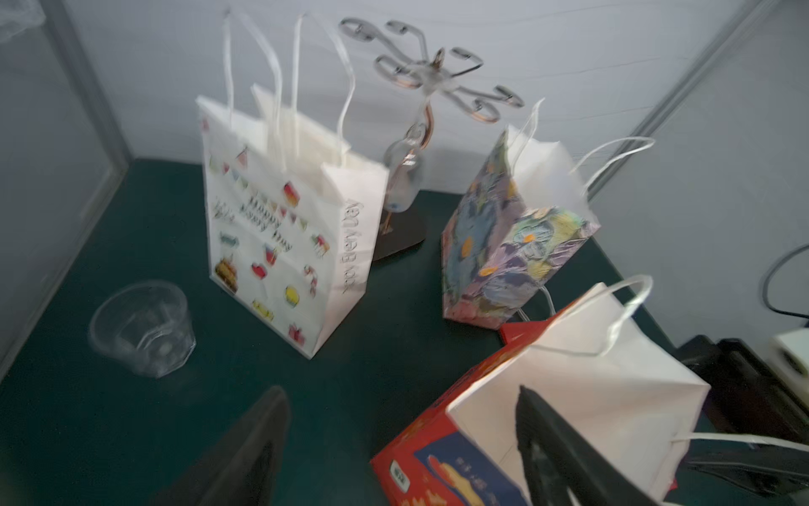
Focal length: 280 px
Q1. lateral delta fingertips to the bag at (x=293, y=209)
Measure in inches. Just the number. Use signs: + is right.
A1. -4.3

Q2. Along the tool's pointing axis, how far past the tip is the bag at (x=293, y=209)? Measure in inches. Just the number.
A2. 8.3

